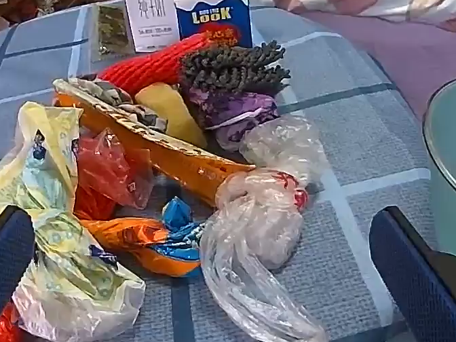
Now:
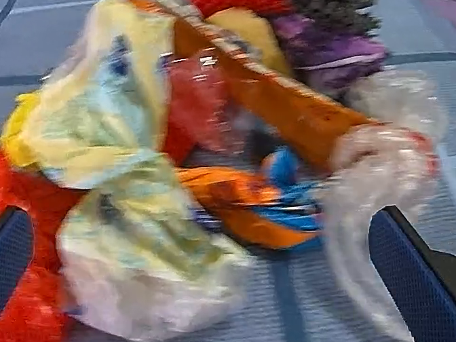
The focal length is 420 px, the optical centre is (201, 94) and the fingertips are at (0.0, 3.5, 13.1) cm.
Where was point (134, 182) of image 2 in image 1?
[49, 232]
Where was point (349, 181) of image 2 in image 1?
[222, 220]
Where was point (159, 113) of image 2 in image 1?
[70, 183]
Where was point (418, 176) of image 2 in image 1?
[281, 210]
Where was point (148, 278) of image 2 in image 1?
[64, 298]
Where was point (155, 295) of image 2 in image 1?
[73, 311]
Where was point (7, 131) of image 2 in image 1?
out of view
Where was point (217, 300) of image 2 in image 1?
[116, 313]
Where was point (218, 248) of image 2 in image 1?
[120, 276]
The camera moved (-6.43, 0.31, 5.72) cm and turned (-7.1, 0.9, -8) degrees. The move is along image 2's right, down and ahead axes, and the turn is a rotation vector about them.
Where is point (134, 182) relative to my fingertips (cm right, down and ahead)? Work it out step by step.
In image 1: (49, 232)
Lens distortion: too large to triangulate
Depth by eye ≈ 14.4 cm
Right of the camera = (x − centre x) × depth ÷ focal length = (134 − 201) × 14.4 ÷ 420 = -2.3 cm
Down from the camera = (y − centre y) × depth ÷ focal length = (182 − 94) × 14.4 ÷ 420 = 3.0 cm
Offset = (right, down, depth) − fingertips = (-2.3, 3.0, 14.4) − (0.0, 3.5, 13.1) = (-2.3, -0.5, 1.3) cm
Would closing now pinch that exact spot? maybe
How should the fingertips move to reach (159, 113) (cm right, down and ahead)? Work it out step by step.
In image 1: (70, 183)
Lens distortion: too large to triangulate
Depth by eye ≈ 17.6 cm
Right of the camera = (x − centre x) × depth ÷ focal length = (159 − 201) × 17.6 ÷ 420 = -1.8 cm
Down from the camera = (y − centre y) × depth ÷ focal length = (113 − 94) × 17.6 ÷ 420 = 0.8 cm
Offset = (right, down, depth) − fingertips = (-1.8, 0.8, 17.6) − (0.0, 3.5, 13.1) = (-1.8, -2.7, 4.5) cm
Would closing now pinch that exact spot? no
